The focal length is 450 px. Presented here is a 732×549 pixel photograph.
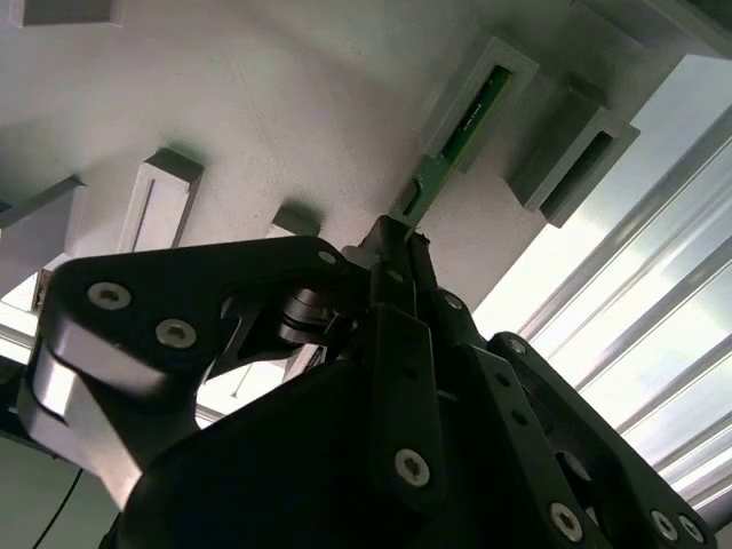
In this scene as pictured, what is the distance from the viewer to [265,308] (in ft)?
0.347

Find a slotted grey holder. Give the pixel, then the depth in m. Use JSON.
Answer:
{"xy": [509, 60], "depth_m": 0.119}

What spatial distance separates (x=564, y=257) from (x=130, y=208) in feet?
0.548

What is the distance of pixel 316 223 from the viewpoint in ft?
0.564

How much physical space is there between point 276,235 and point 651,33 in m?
0.128

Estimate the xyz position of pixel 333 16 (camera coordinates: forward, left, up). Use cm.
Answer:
(13.6, 0.9, 7.7)

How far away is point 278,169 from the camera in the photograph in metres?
0.161

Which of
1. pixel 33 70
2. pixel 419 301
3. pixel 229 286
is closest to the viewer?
pixel 229 286

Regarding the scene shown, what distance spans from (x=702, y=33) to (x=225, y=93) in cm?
13.1

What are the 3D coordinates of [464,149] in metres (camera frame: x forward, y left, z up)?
(0.133, -0.030, 0.036)

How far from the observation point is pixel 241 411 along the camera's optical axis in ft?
0.226

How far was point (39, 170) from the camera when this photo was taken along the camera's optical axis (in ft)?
0.548

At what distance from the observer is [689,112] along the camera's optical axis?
0.152 m

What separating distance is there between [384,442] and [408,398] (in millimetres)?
12

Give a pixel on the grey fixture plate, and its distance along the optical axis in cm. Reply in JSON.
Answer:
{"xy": [276, 103], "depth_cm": 15.0}

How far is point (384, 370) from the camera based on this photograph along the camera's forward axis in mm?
79

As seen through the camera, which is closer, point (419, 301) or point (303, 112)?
point (419, 301)

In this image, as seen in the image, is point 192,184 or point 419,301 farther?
point 192,184

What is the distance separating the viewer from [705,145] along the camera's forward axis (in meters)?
0.157
